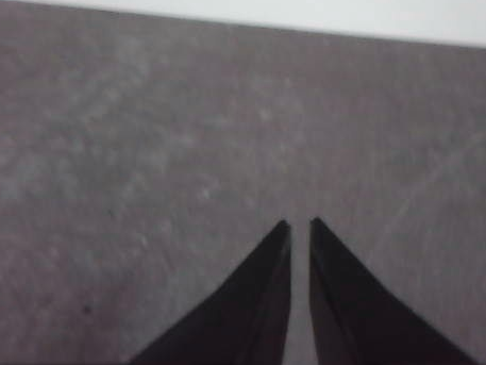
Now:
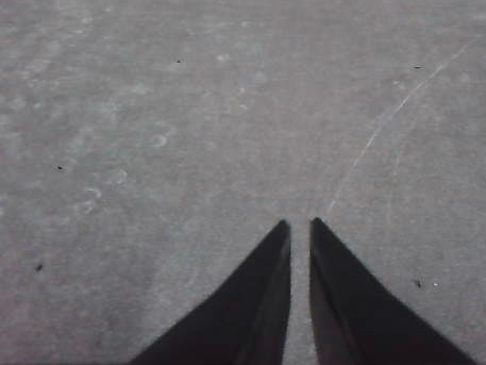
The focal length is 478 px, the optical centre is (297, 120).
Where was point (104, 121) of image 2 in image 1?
[154, 170]
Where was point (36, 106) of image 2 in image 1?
[93, 151]
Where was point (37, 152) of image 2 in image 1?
[92, 196]
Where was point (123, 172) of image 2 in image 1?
[168, 223]
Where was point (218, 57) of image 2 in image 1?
[262, 114]
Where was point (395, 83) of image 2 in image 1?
[430, 152]
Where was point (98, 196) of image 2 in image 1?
[144, 244]
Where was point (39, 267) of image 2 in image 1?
[87, 310]
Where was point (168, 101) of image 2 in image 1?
[213, 155]
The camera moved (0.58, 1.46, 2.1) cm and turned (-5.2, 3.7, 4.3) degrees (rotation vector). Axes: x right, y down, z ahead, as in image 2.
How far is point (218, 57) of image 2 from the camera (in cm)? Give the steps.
In image 1: (262, 114)
Lens distortion: small
Corrected for the turn = (262, 114) rotated by (5.2, -3.7, -4.3) degrees = (229, 74)
Parallax in y = 74 − 57 = 17 px
Pixels from centre = 74 − 120 = -46 px
Depth = (focal length × move down − pixels from centre × move ahead) ÷ parallax = (478 × 1.46 − (-46) × 2.1) ÷ 17 = (697.88 − (-96.6)) ÷ 17 = 794.48 ÷ 17 = 46.7 cm
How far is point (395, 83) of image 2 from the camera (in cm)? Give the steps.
In image 1: (430, 152)
Lens distortion: small
Corrected for the turn = (430, 152) rotated by (5.2, -3.7, -4.3) degrees = (398, 100)
Parallax in y = 100 − 83 = 17 px
Pixels from centre = 100 − 120 = -20 px
Depth = (focal length × move down − pixels from centre × move ahead) ÷ parallax = (478 × 1.46 − (-20) × 2.1) ÷ 17 = (697.88 − (-42)) ÷ 17 = 739.88 ÷ 17 = 43.5 cm
